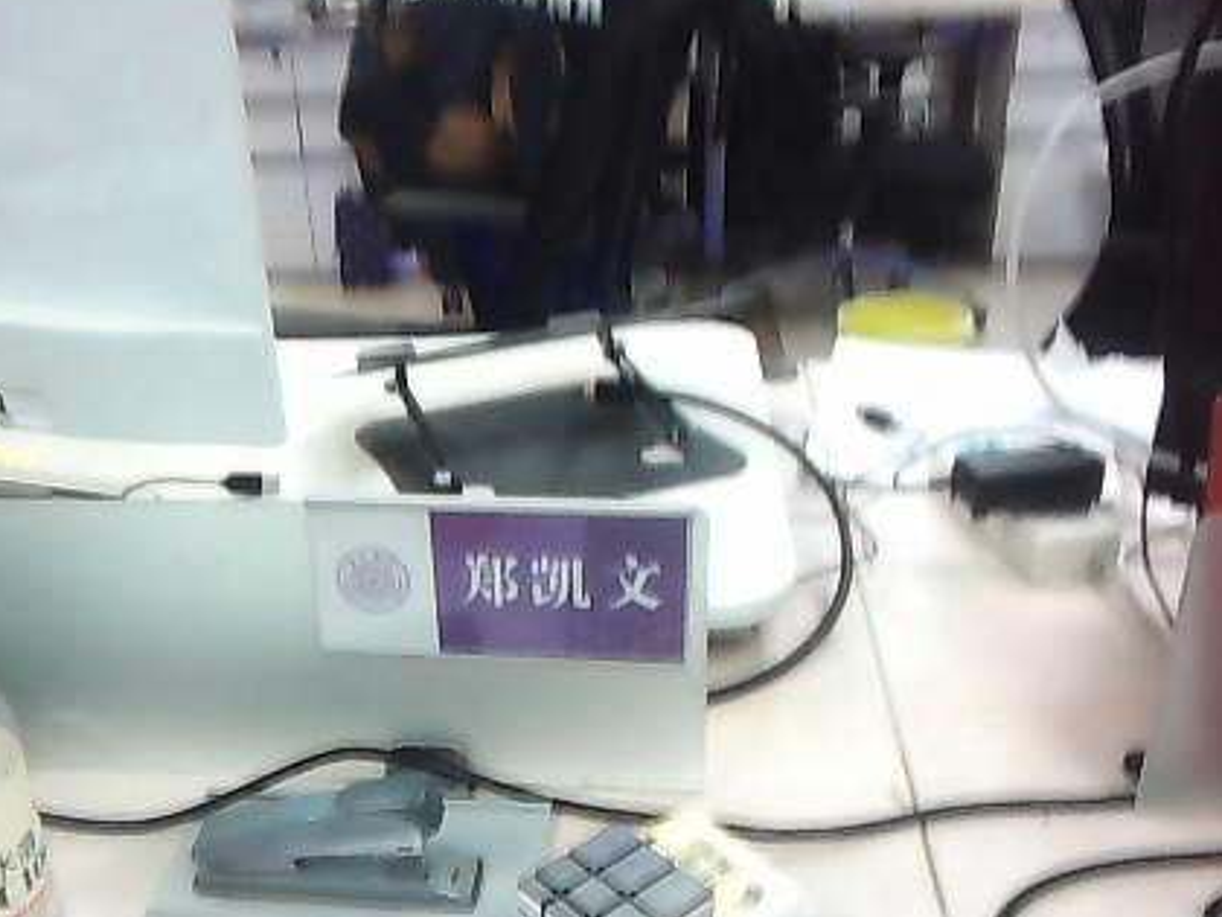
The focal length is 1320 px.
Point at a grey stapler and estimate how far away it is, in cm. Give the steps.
Pixel: (341, 845)
Edges: (335, 900), (341, 789)
Size in pixels = √((341 − 335)² + (900 − 789)²) = 111 px
Real size ≈ 5.3 cm
Depth = focal length × real size / size in pixels = 1320 × 5.3 / 111 = 63.0 cm
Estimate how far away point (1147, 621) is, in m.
0.788
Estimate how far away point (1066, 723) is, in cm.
70.5
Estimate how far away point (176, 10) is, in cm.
65.9
